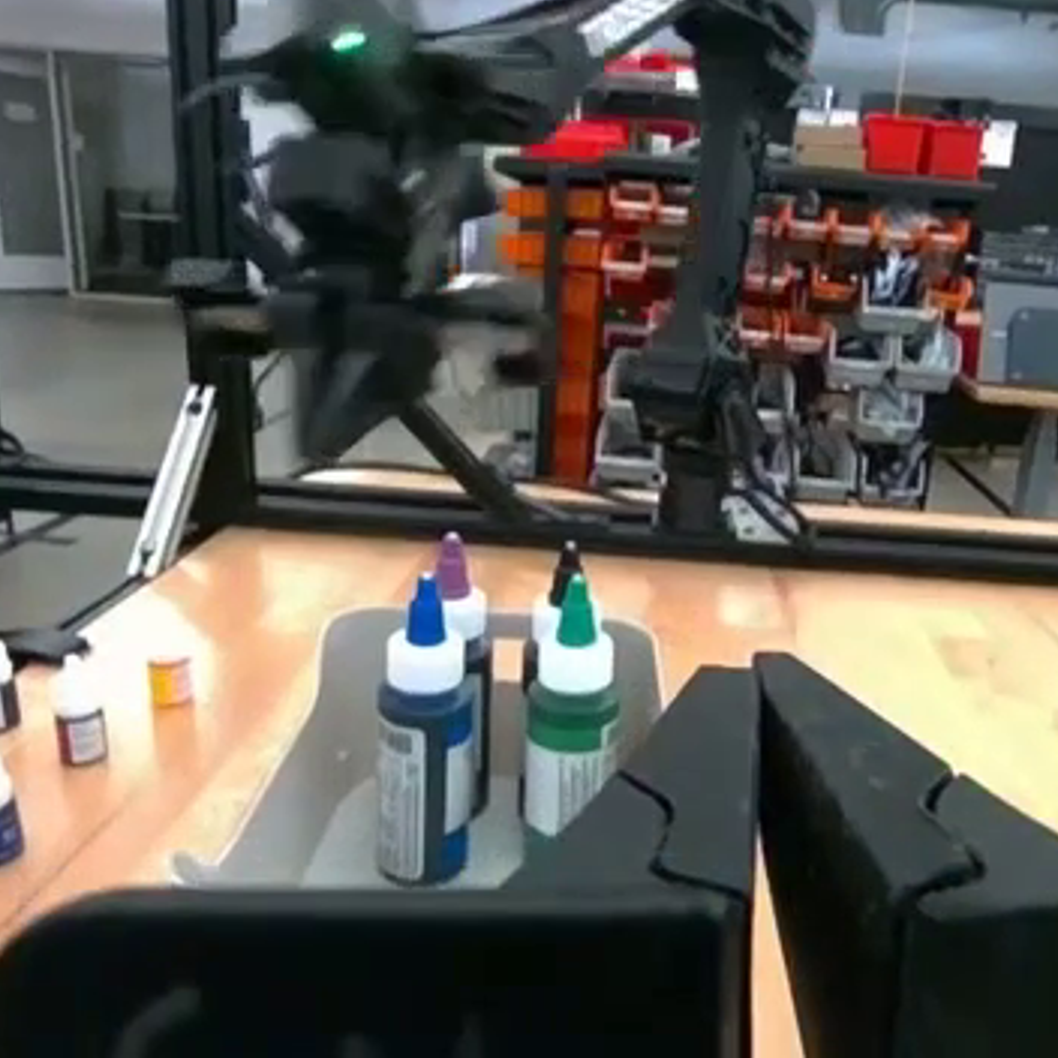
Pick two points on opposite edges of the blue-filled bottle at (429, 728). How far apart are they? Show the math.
Actual size: about 3.2 cm
Endpoints: (380, 728), (470, 728)
Size in pixels = 470 - 380 = 90 px
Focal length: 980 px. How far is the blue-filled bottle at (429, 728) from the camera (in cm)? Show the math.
Depth = focal length * actual size / size in pixels = 980 * 3.2 / 90 = 34.8 cm
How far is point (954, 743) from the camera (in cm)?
50.4
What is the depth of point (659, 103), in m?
3.39
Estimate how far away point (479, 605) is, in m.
0.39
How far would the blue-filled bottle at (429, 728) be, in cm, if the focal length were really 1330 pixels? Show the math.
Depth = focal length * actual size / size in pixels = 1330 * 3.2 / 90 = 47.3 cm
